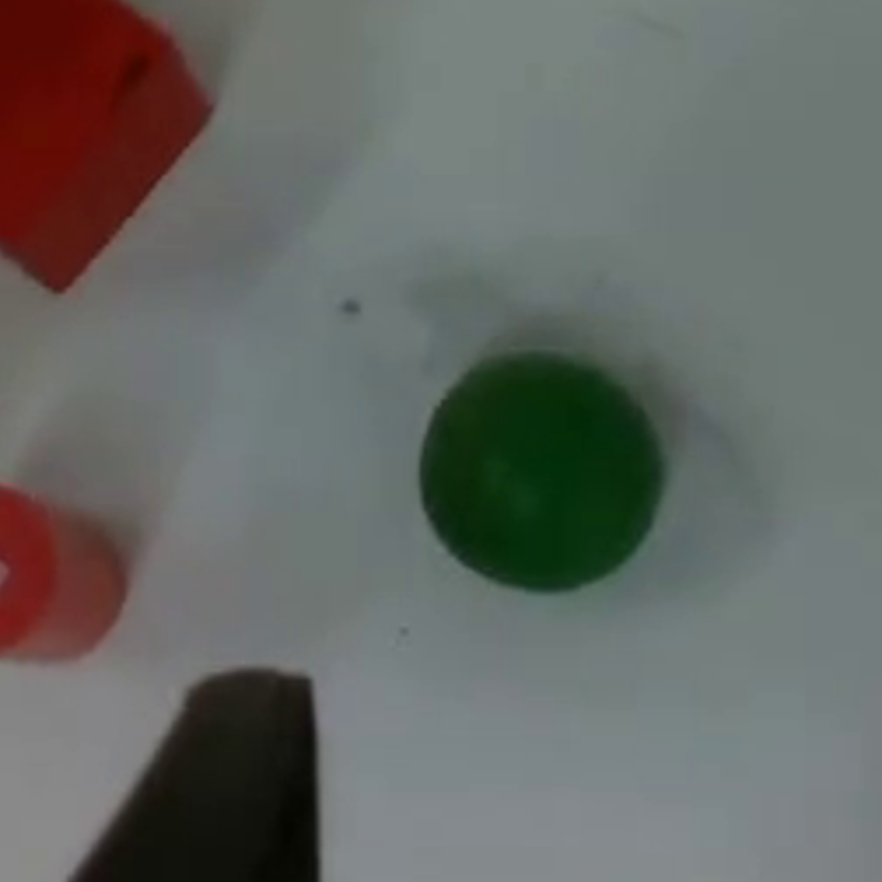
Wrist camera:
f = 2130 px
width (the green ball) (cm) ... 4.3
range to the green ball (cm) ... 37.4
